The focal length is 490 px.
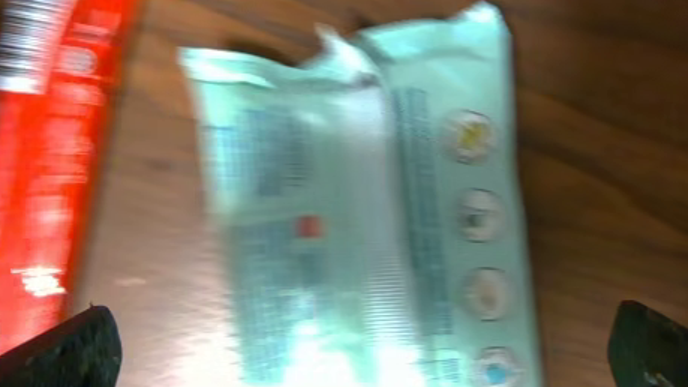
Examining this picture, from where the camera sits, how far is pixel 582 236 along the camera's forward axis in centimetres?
13.1

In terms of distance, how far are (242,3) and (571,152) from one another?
10.3 centimetres

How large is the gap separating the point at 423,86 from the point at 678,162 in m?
0.073

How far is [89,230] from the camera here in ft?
0.483

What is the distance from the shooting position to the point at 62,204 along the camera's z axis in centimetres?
14.1

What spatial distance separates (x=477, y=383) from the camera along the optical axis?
0.418 ft

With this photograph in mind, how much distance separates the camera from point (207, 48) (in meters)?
0.142

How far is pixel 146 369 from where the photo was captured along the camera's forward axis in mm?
146

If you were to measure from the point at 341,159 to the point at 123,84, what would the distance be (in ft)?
0.239

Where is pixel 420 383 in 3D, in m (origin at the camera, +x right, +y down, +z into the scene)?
(0.020, 0.049, 0.127)

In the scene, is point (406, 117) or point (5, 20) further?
point (5, 20)

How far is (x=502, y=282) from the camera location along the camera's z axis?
0.417 ft

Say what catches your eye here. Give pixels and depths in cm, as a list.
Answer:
- pale green packet [361, 188]: 12.3 cm

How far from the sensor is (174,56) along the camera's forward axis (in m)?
0.143

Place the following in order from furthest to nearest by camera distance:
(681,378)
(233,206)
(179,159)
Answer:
(179,159) → (233,206) → (681,378)

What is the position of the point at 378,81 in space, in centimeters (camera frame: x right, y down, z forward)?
(0.9, -2.9, 12.4)

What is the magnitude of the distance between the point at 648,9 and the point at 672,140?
0.119ft

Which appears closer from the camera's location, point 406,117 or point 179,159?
point 406,117
